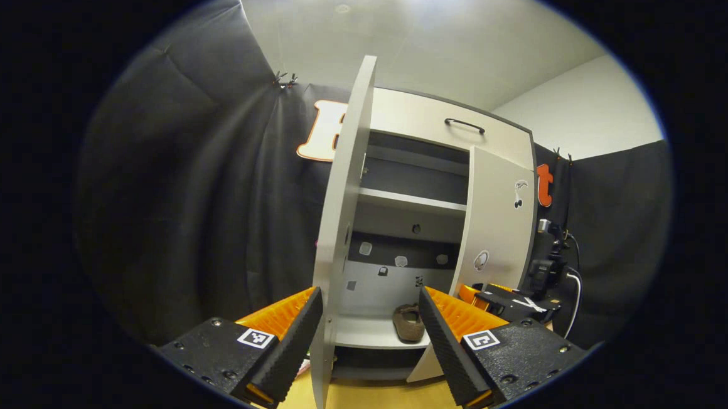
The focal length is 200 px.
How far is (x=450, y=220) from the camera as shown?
65.9cm

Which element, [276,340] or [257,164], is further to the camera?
[257,164]

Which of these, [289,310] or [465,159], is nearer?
[289,310]

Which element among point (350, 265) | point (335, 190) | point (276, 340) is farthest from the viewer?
point (350, 265)

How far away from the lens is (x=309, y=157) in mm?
725

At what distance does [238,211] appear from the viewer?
1.948 ft

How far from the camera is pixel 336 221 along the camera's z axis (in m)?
0.164

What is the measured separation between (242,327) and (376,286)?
62.6cm

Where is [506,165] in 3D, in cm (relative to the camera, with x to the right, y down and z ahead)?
(31.0, -9.5, 35.3)

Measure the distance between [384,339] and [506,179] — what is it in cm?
57.0

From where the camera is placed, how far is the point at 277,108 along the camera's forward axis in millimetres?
723

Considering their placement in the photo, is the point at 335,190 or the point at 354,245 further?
the point at 354,245

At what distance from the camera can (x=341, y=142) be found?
0.172 m

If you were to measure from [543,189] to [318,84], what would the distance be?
124.5 cm

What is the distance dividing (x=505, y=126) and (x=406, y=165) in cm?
35.3

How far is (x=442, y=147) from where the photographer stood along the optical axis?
0.433 meters

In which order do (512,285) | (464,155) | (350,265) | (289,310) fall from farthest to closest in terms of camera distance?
1. (350,265)
2. (464,155)
3. (512,285)
4. (289,310)

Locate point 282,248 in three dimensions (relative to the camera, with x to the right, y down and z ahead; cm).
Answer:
(-30.9, 18.9, 69.5)

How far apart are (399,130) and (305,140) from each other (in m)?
0.453

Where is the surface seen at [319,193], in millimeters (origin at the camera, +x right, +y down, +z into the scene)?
(-162, -45, 717)

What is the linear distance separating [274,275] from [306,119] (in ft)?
2.354

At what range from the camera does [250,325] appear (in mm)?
79

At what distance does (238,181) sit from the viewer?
58.3 cm
